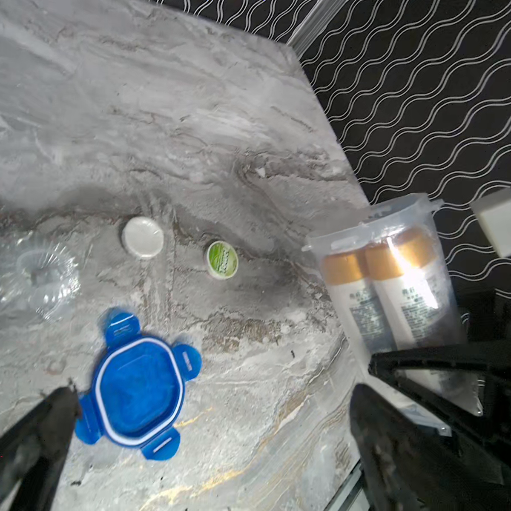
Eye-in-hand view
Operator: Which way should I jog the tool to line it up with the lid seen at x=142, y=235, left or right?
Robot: left
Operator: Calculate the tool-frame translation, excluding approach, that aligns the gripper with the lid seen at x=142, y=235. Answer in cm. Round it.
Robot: left by 8; down by 4
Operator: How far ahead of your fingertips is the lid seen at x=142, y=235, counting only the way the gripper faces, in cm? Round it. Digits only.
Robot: 21
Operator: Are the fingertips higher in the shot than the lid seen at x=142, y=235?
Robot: no
